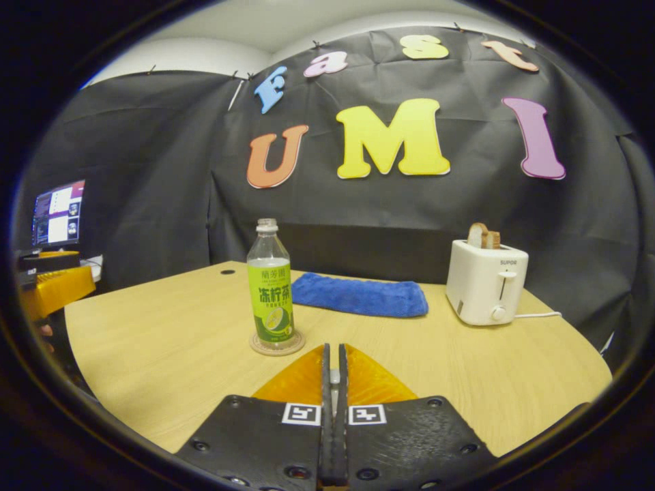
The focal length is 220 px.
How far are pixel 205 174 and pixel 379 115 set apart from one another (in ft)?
3.160

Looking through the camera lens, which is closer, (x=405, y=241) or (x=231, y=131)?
(x=405, y=241)

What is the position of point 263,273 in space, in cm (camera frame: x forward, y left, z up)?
(26.7, 8.3, -4.1)

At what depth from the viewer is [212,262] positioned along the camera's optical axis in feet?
3.574

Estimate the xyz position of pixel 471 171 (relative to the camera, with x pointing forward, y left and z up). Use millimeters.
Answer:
(479, -398, 241)

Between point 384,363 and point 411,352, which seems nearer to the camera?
point 384,363

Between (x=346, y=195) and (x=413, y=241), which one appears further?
(x=346, y=195)

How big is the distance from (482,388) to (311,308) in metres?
0.382

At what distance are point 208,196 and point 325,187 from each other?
742mm

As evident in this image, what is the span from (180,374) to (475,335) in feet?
1.592

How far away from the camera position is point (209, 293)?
1.728 feet

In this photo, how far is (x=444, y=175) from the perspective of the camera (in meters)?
0.528

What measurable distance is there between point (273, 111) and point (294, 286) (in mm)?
962

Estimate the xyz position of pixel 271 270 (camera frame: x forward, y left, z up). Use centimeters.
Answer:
(26.9, 7.2, -3.6)

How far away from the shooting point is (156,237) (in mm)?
857

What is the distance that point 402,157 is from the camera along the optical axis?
1.958ft

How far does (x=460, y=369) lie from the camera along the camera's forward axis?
0.213 metres

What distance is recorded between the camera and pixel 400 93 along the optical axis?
561mm

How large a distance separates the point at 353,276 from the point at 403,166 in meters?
0.436

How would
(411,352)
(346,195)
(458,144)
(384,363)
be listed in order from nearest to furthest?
(384,363), (411,352), (458,144), (346,195)

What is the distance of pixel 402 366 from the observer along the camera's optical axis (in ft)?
0.805

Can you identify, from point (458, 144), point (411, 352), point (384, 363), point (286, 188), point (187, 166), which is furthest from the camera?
point (187, 166)

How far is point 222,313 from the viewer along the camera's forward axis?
413 mm
